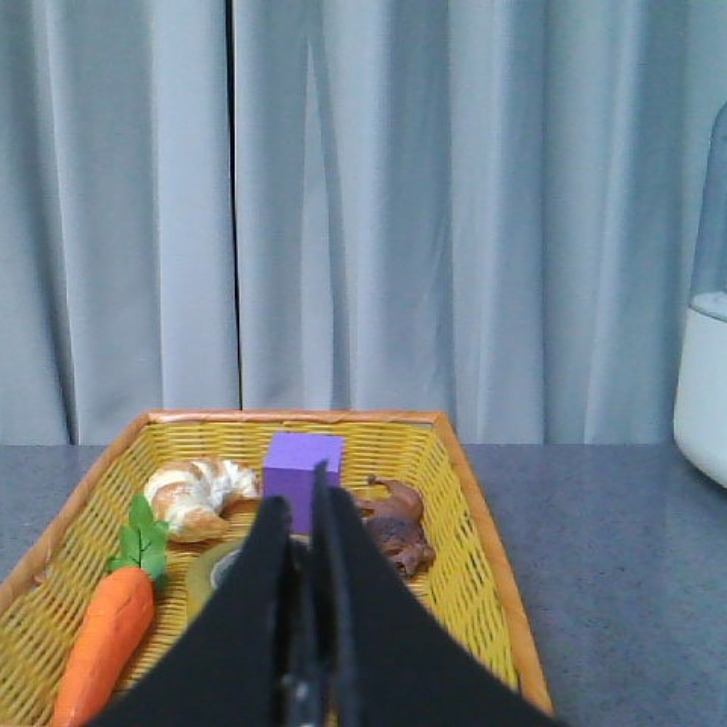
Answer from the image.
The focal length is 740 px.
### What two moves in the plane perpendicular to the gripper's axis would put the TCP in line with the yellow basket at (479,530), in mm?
114 mm right, 207 mm down

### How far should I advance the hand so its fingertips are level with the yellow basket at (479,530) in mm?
309 mm

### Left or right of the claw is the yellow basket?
right

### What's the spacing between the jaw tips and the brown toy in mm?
445 mm

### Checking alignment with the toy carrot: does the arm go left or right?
left

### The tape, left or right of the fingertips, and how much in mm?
56 mm left

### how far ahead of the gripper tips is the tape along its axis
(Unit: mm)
284 mm

